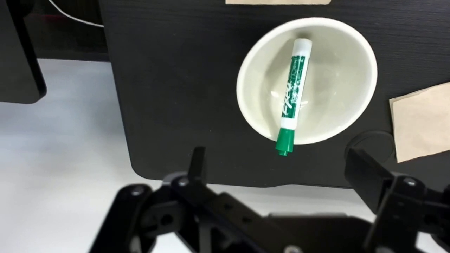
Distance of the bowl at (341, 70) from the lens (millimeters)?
approx. 264 millimeters
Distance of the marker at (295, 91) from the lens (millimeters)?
approx. 245 millimeters
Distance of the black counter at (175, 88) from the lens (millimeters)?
approx. 316 millimeters
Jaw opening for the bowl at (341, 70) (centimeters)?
approx. 12 centimeters
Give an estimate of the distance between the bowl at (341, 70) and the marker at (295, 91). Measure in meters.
approx. 0.06 meters
